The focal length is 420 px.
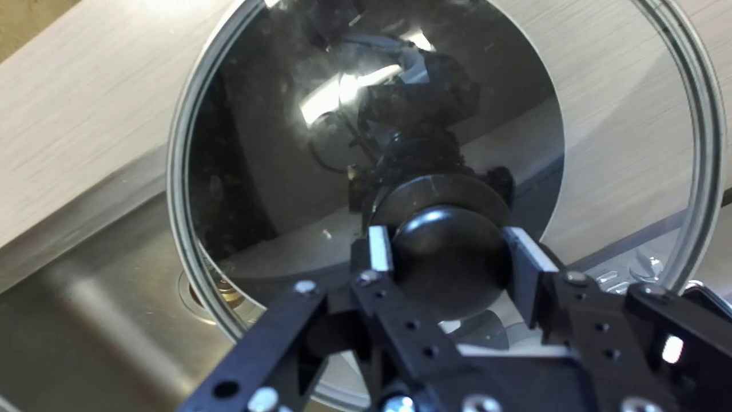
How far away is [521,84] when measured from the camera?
191mm

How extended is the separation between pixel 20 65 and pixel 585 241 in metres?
0.514

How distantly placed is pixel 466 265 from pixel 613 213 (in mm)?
321

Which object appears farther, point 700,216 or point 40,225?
point 40,225

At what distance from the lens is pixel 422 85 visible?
18.7 cm

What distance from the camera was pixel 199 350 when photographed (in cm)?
64.0

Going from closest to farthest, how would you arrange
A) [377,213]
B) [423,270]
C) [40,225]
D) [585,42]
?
[423,270], [377,213], [585,42], [40,225]

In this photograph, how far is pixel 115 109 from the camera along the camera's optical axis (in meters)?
0.345

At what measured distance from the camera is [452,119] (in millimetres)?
191

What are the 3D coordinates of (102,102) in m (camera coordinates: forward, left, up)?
(0.343, 0.216, 0.086)

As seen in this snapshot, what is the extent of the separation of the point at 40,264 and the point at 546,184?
442 mm

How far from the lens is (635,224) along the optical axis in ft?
1.337

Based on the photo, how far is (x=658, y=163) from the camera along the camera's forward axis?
1.259ft

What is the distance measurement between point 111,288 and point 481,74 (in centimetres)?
59.2

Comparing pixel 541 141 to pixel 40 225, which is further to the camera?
pixel 40 225

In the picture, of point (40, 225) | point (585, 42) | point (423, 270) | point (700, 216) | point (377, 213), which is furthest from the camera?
point (40, 225)

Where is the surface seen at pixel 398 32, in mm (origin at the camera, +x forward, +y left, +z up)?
(182, -13, 76)

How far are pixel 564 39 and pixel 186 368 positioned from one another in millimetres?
660

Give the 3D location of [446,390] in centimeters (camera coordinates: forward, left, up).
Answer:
(7.6, -1.4, -3.3)

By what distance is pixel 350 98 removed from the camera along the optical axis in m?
0.196

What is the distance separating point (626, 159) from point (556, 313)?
33.4 centimetres

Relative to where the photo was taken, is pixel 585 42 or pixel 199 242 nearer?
pixel 199 242

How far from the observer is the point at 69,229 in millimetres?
381
